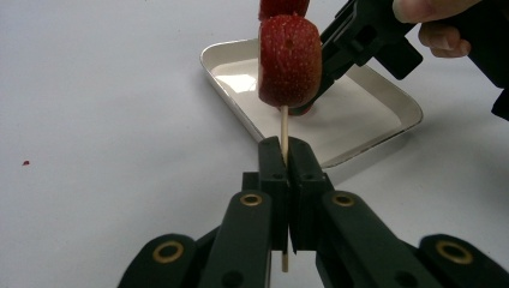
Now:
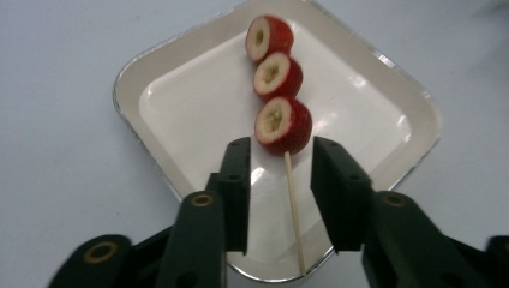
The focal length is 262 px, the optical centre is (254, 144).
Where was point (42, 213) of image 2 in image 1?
[136, 116]
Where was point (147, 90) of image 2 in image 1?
[216, 68]
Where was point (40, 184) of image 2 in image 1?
[136, 101]
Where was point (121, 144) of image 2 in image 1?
[195, 92]
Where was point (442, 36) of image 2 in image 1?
[419, 80]
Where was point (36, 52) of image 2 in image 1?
[142, 39]
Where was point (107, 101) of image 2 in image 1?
[187, 70]
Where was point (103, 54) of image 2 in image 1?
[187, 47]
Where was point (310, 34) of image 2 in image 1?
hidden
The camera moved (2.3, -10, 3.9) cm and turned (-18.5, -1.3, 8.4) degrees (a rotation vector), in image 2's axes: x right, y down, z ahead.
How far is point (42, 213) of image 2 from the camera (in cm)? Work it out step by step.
Match in image 1: (136, 116)
Lens distortion: small
With the camera's turn undone = (136, 116) rotated by (18.5, 1.3, -8.4) degrees = (124, 45)
Shift in y = 45 − 213 = -168 px
Pixels from centre = 45 − 144 = -99 px
Depth = (focal length × move down − pixels from centre × move ahead) ÷ shift = (262 × (-10) − (-99) × 3.9) ÷ (-168) = (-2620 − (-386.1)) ÷ (-168) = -2233.9 ÷ (-168) = 13.3 cm
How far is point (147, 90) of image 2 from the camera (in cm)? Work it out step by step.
Match in image 1: (216, 68)
Lens distortion: small
With the camera's turn undone = (216, 68) rotated by (18.5, 1.3, -8.4) degrees = (197, -29)
Shift in y = -29 − 90 = -119 px
Pixels from centre = -29 − 144 = -173 px
Depth = (focal length × move down − pixels from centre × move ahead) ÷ shift = (262 × (-10) − (-173) × 3.9) ÷ (-119) = (-2620 − (-674.7)) ÷ (-119) = -1945.3 ÷ (-119) = 16.3 cm
